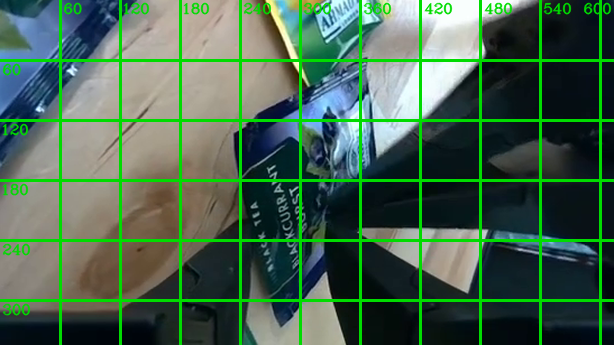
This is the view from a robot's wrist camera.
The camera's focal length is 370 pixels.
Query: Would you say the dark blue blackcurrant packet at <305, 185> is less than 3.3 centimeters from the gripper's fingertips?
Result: yes
